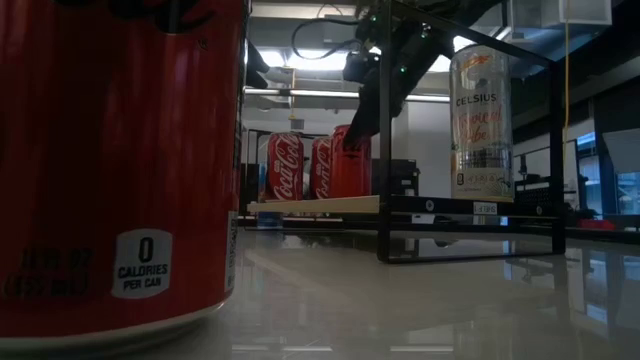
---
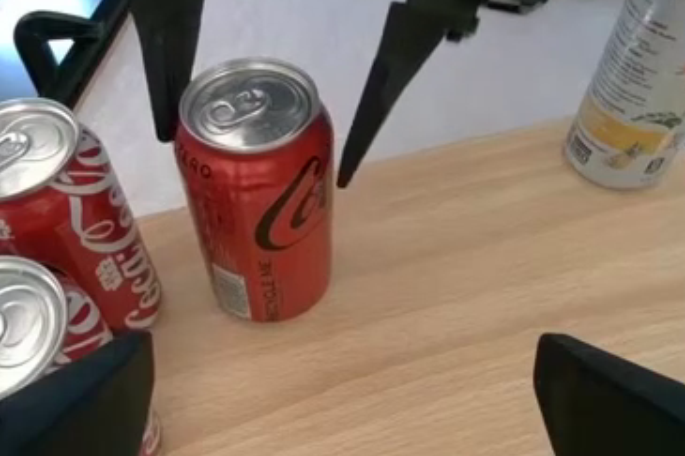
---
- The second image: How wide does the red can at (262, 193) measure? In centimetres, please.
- About 6 centimeters
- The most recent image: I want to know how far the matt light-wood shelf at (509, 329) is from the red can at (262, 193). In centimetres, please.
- About 15 centimeters
